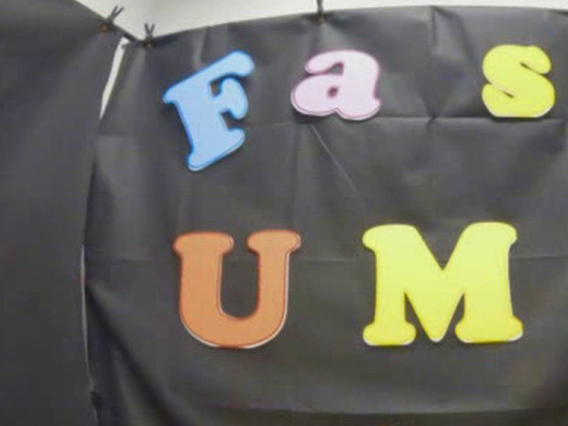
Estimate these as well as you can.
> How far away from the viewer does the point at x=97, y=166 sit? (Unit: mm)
Approx. 1298 millimetres.
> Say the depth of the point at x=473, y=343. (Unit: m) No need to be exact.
Approx. 0.91 metres.
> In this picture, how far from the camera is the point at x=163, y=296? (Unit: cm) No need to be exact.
Approx. 118 centimetres.
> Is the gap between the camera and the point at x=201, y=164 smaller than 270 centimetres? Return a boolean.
True
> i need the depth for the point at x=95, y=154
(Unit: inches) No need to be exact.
Approx. 52 inches.
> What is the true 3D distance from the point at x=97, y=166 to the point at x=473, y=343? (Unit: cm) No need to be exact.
Approx. 111 centimetres.
